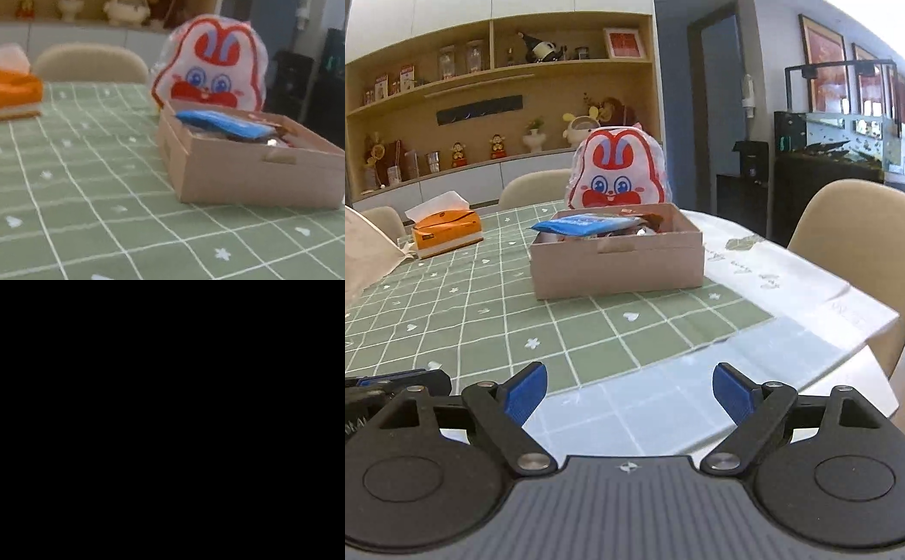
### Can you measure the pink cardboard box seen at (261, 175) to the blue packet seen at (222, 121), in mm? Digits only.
70

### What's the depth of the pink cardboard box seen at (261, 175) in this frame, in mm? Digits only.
366

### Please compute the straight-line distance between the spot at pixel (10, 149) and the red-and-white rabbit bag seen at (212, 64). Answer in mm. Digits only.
375

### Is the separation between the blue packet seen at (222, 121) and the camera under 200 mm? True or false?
False

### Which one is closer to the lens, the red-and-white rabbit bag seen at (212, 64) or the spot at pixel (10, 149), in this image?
spot at pixel (10, 149)

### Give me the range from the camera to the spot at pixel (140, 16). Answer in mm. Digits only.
1627

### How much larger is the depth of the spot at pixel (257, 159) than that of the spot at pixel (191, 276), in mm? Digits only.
117

